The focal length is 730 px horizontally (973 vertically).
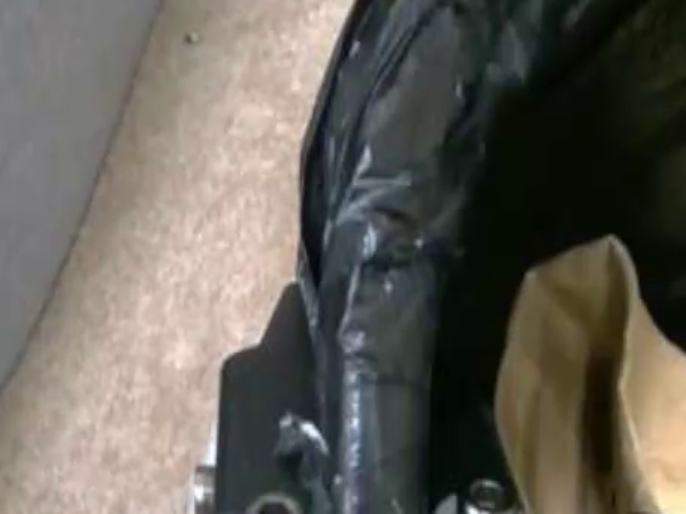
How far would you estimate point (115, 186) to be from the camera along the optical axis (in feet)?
1.796

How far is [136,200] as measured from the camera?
1.771 ft

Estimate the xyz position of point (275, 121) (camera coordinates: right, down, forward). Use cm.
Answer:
(-5.3, -7.7, 56.7)

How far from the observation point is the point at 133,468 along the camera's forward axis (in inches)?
17.47

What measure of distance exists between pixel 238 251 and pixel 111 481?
0.149m

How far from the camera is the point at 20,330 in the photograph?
0.482 meters

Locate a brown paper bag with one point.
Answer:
(632, 429)

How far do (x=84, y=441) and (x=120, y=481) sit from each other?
0.036 meters

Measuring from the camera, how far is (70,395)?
469 millimetres

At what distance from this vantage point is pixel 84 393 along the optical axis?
468 millimetres

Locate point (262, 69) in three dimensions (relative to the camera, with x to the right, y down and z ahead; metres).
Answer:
(-0.067, -0.112, 0.594)

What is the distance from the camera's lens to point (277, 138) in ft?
1.834

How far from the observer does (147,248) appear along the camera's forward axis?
1.700ft

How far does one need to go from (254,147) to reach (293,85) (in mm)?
54
